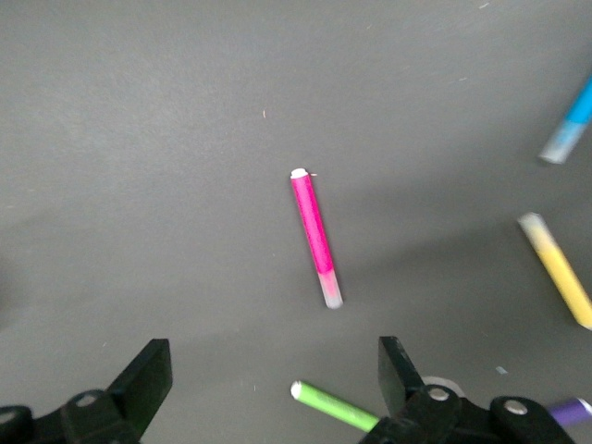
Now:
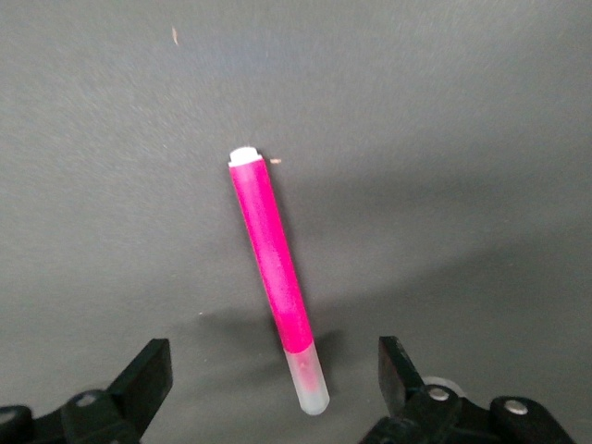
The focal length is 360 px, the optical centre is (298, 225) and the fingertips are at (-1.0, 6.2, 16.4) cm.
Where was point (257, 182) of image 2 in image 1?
[308, 188]
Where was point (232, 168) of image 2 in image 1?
[293, 179]
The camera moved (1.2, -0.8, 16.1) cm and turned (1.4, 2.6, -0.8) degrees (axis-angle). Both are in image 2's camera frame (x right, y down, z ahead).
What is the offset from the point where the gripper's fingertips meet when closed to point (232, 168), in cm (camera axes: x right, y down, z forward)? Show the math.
Match in image 1: (293, 179)
Lens distortion: small
With the camera's turn undone = (293, 179) rotated by (-1.4, -2.6, 0.8) degrees = (277, 188)
Shift in x = 277 − 232 = 45 px
Pixels from centre = 277 − 298 = -21 px
Depth = (focal length × move right − pixels from centre × move ahead) / shift = (360 × 1.2 − (-21) × 16.1) / 45 = (432 − (-338.1)) / 45 = 770.1 / 45 = 17.1 cm
Right of the camera = (x − centre x) × depth / focal length = (232 − 298) × 17.1 / 360 = -3.1 cm
Down from the camera = (y − centre y) × depth / focal length = (168 − 225) × 17.1 / 360 = -2.7 cm
Offset = (right, down, depth) − fingertips = (-3.1, -2.7, 17.1) − (-1.0, 6.2, 16.4) = (-2.1, -8.9, 0.7) cm
Between the fingers? no
